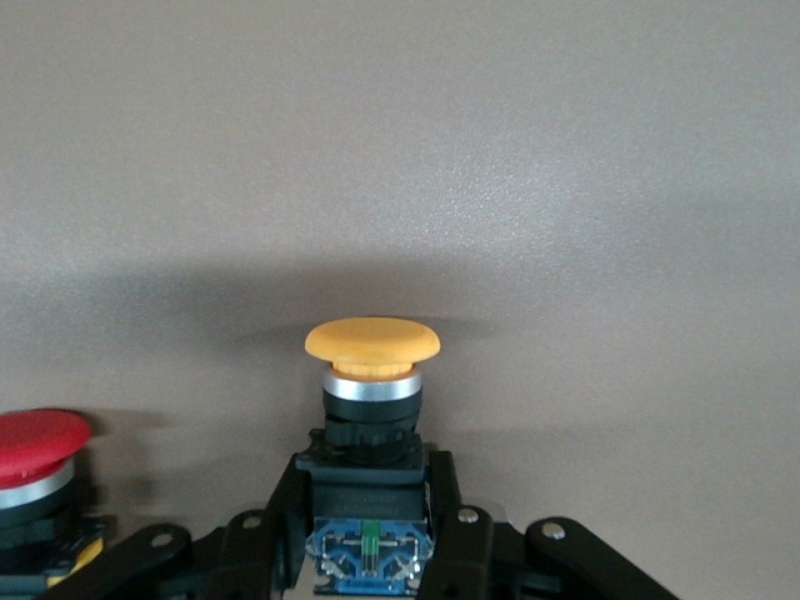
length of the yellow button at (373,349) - 1.5 in
